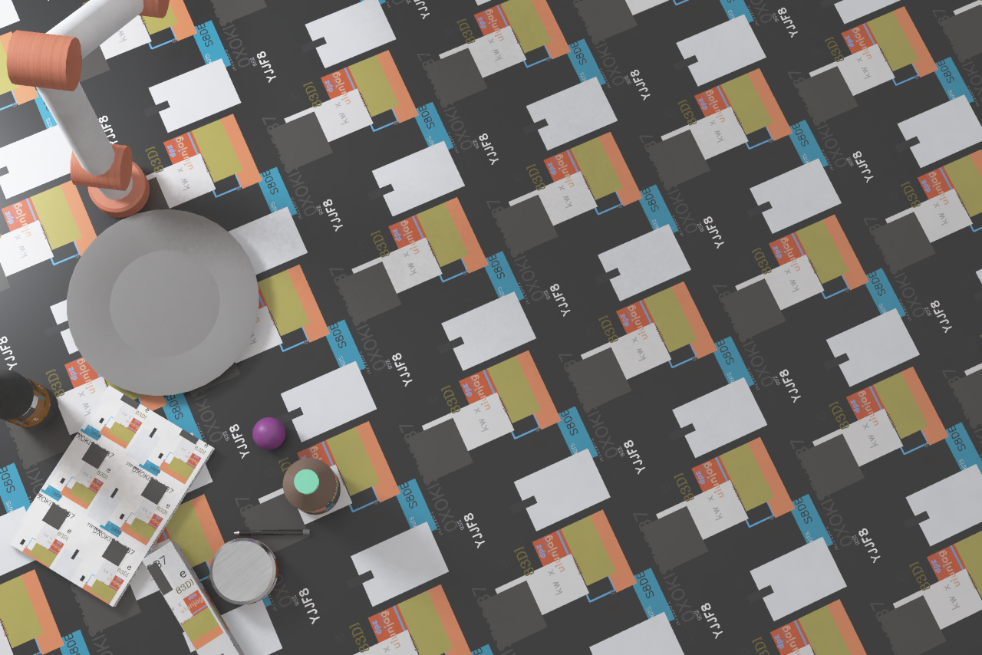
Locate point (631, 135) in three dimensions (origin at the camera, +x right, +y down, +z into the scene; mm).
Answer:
(198, -271, 1940)

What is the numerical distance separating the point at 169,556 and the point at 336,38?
29.67 inches

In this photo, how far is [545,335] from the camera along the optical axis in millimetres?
1880

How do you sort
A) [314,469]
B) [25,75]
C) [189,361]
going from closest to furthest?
1. [25,75]
2. [314,469]
3. [189,361]

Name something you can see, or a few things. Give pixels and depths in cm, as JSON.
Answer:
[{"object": "pen", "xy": [272, 532], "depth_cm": 180.8}, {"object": "bottle", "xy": [311, 486], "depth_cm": 169.4}]

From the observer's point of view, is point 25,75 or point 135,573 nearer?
point 25,75

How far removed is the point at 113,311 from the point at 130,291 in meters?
0.035

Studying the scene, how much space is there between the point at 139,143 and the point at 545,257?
58.7 cm

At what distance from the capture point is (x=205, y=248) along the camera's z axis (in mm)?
1875

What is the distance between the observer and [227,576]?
1.768 meters

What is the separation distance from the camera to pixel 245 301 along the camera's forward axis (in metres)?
1.859

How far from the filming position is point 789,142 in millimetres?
1947

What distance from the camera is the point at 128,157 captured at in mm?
1787

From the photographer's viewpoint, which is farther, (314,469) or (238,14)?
(238,14)

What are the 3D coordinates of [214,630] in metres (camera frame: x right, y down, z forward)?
(-0.352, 0.386, 1.749)

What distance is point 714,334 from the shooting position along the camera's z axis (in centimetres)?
189.0

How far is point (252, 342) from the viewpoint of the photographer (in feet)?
6.111

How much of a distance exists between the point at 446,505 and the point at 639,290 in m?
0.397
